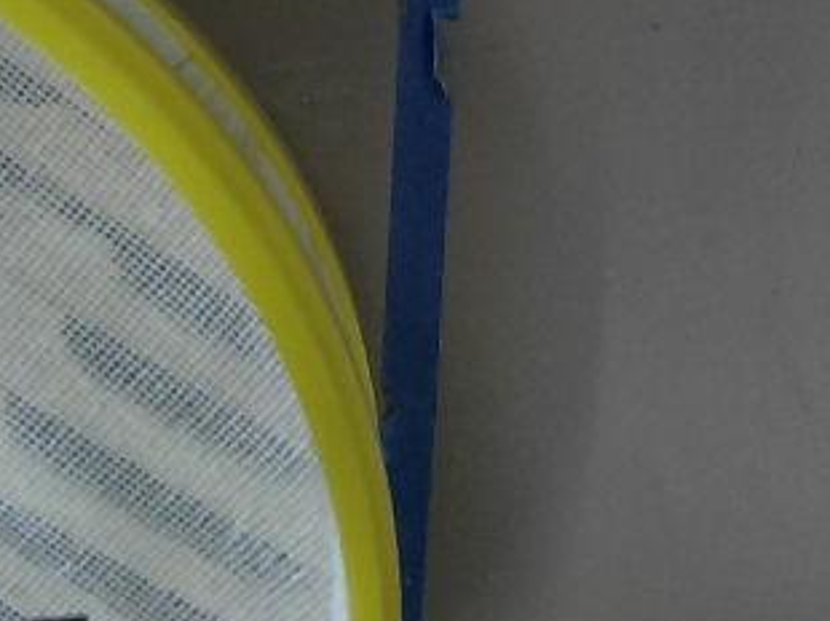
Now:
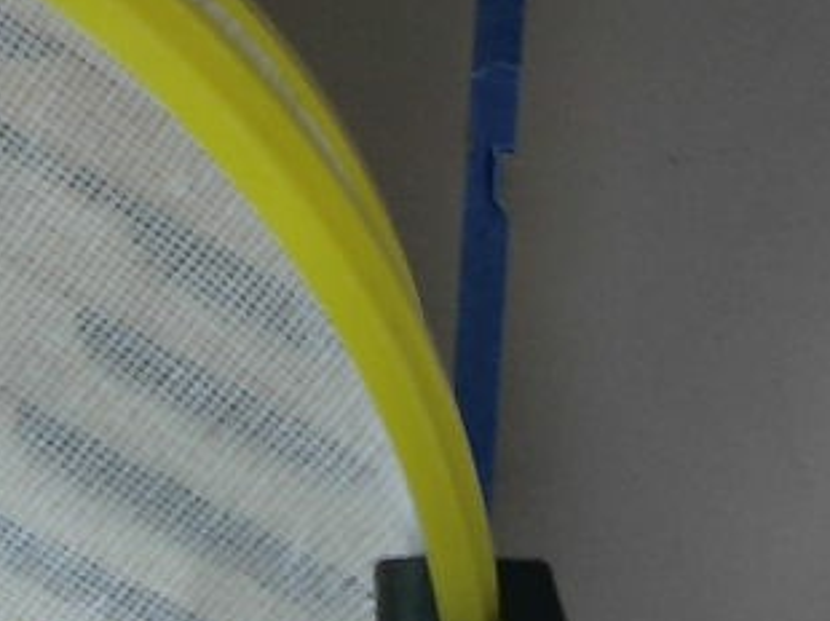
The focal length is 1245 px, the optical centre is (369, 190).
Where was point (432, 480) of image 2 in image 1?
moved
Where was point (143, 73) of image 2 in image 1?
moved
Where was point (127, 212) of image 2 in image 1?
moved
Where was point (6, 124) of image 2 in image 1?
moved
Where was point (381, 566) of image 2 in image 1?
moved
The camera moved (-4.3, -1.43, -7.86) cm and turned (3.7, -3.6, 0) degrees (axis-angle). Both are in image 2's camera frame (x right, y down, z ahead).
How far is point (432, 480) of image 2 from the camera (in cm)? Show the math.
Same point in image 1: it moved, so can't triangulate
Estimated depth ≈ 13.4 cm
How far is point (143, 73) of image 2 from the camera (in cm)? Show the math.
Same point in image 1: it moved, so can't triangulate
Estimated depth ≈ 12.2 cm
